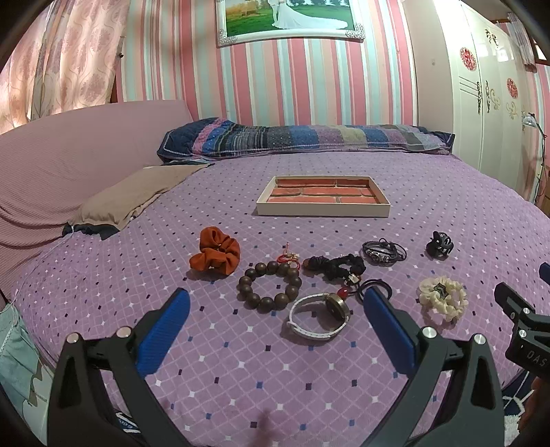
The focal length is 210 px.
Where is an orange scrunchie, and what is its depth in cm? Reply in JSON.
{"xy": [212, 252], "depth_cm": 32.7}
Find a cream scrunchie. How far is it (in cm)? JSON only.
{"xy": [436, 284], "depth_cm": 24.6}
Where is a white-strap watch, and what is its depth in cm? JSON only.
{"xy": [337, 306], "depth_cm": 24.0}
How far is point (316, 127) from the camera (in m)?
1.46
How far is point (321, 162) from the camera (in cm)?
99.7
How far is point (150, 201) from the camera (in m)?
0.72
